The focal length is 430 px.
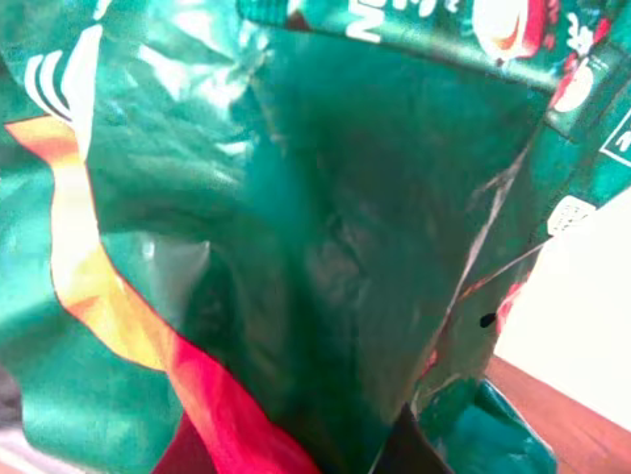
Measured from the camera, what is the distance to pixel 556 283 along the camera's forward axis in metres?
0.550

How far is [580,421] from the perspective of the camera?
66.2 cm

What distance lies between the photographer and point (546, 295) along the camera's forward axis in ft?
1.873

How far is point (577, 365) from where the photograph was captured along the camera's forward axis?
0.631 metres

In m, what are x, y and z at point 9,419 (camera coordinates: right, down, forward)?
(-0.312, 0.186, 0.430)

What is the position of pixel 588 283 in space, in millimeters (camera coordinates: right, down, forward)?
(341, 58, 531)

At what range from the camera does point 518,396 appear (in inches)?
25.83

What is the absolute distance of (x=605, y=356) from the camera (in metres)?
0.597

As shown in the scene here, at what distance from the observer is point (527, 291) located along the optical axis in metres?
0.581

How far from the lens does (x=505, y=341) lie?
66.8 centimetres

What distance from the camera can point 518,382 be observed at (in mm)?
670

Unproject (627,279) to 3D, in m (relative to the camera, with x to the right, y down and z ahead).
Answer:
(0.370, 0.051, 0.503)
